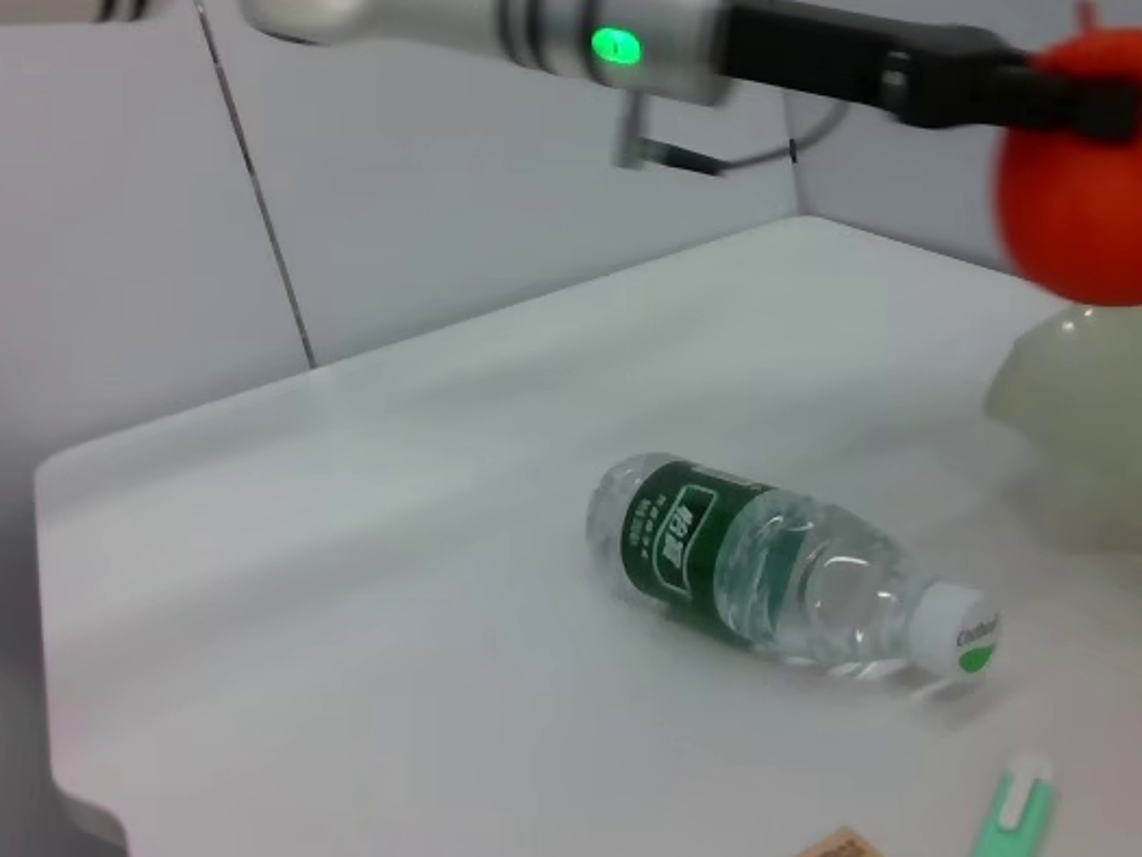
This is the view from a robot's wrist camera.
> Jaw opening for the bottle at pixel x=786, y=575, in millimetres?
Somewhere near 64 mm.
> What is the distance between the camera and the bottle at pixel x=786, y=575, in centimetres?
It's about 48.3 cm away.
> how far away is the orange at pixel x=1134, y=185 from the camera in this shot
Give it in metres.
0.434 m from the camera.
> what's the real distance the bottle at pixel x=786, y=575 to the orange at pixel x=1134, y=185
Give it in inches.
I'd say 7.1 in.
